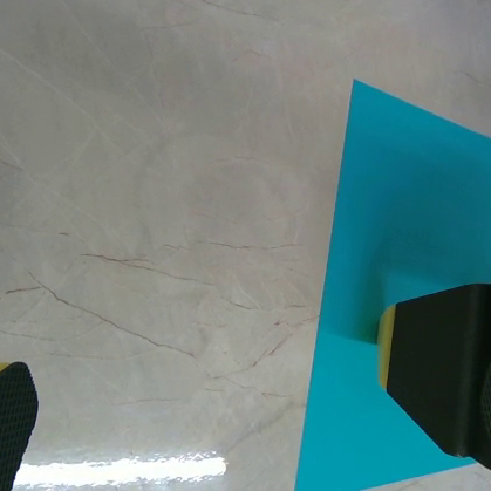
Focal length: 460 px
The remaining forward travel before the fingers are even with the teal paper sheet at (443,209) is 154 mm.
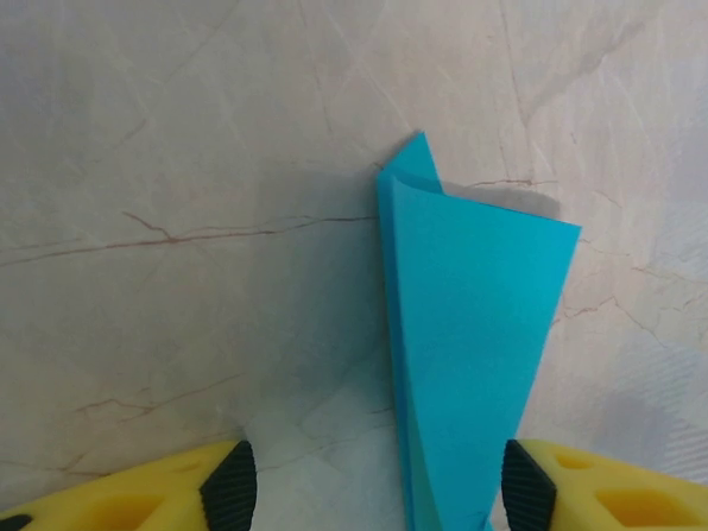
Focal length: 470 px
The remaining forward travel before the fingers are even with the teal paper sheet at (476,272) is 40 mm.
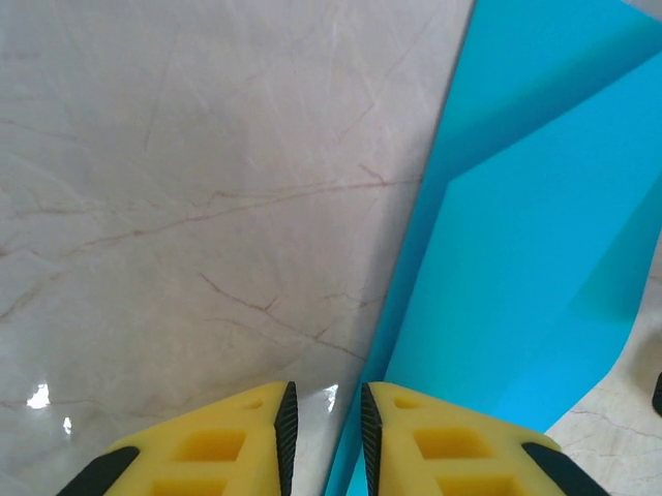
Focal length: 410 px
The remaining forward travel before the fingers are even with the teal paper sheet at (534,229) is 32 mm.
